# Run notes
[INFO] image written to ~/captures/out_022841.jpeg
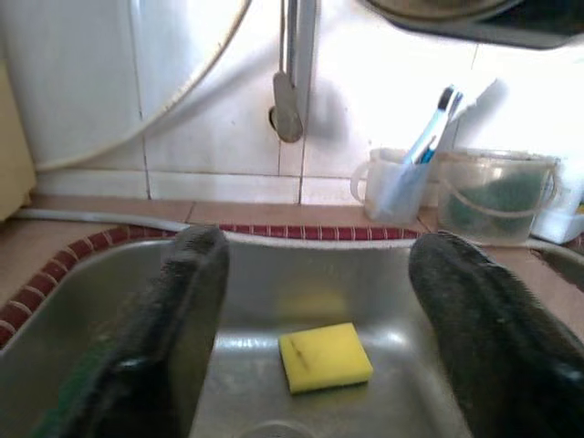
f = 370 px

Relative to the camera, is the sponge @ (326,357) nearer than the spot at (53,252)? No.
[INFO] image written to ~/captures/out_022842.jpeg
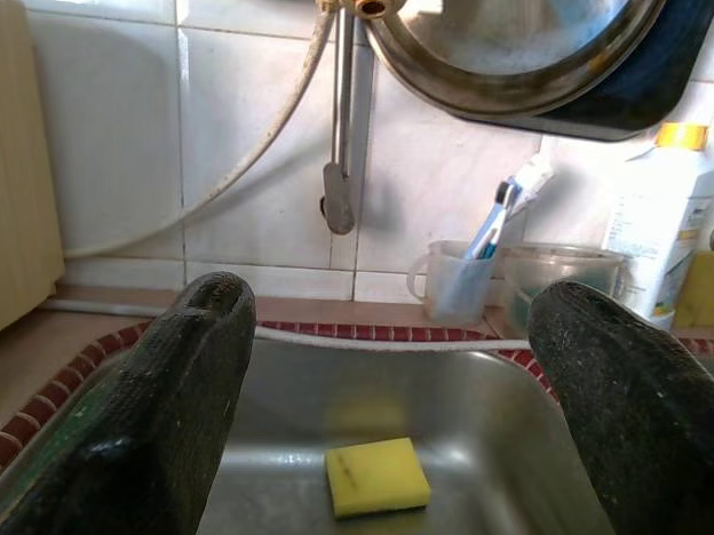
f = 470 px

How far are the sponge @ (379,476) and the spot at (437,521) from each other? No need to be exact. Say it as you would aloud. Seven centimetres.
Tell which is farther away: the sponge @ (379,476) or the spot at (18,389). The sponge @ (379,476).
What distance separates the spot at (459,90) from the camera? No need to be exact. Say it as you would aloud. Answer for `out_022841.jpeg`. Thirty-six centimetres.
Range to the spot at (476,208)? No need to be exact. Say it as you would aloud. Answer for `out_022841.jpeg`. Thirty-eight centimetres.
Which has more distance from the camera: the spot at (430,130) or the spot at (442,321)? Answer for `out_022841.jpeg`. The spot at (430,130).
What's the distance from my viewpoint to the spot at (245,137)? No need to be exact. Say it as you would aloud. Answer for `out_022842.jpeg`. Forty-seven centimetres.
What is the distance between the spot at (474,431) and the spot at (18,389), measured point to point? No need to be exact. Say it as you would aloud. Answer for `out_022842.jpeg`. Forty centimetres.
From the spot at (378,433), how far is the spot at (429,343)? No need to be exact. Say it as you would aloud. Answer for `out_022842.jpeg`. Twelve centimetres.
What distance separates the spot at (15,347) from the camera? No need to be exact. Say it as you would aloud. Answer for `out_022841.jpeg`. Twenty-six centimetres.
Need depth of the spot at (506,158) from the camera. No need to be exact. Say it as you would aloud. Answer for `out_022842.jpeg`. Fifty centimetres.
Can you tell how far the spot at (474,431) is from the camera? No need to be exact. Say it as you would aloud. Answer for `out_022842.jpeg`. Forty-eight centimetres.
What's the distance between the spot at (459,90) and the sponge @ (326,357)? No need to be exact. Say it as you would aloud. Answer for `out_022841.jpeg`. Thirty-one centimetres.
